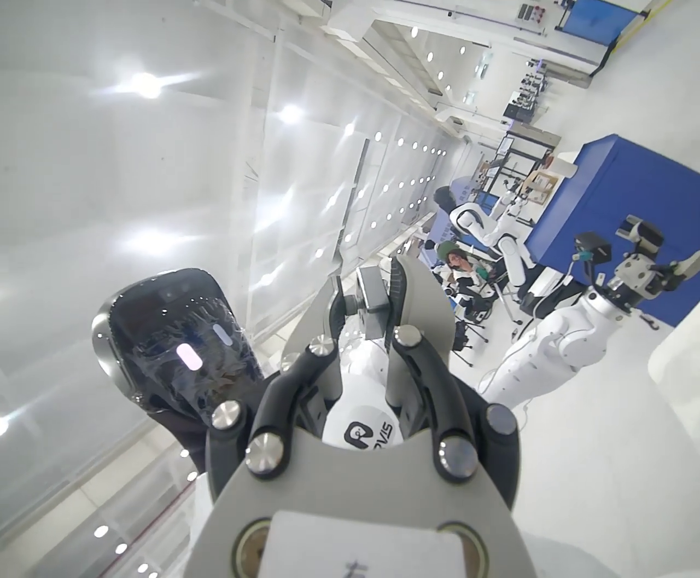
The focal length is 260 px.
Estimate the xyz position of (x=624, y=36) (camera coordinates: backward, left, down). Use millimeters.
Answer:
(-3547, -4064, -3698)

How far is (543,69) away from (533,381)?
6.81 meters

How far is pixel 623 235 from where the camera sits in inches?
42.18

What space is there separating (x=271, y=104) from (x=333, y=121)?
142.2 cm

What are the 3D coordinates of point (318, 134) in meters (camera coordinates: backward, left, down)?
(-4.669, 0.723, -2.566)

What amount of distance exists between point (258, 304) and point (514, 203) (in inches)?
178.03

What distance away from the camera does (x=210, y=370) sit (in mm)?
335

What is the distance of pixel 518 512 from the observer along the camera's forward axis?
4.878 ft

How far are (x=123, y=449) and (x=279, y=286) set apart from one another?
3.63m

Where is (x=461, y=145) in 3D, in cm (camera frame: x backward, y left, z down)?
(-754.2, -298.9, -377.9)

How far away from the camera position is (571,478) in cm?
132.2

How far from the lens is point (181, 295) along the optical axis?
0.35 metres

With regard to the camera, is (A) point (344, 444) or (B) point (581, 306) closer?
(A) point (344, 444)

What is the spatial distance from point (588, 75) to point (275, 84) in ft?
17.69

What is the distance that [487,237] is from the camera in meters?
2.23

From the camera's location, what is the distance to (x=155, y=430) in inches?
155.59

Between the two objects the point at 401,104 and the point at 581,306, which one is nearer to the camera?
the point at 581,306

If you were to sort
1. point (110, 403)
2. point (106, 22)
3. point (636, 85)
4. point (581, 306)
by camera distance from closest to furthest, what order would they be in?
point (581, 306) → point (106, 22) → point (636, 85) → point (110, 403)

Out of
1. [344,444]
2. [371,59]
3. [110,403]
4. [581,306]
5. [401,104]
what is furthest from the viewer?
[401,104]

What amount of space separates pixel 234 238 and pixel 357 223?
3.35 metres

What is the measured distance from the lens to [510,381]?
55.3cm

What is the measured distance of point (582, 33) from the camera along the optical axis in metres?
3.91

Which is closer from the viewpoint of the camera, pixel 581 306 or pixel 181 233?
pixel 581 306
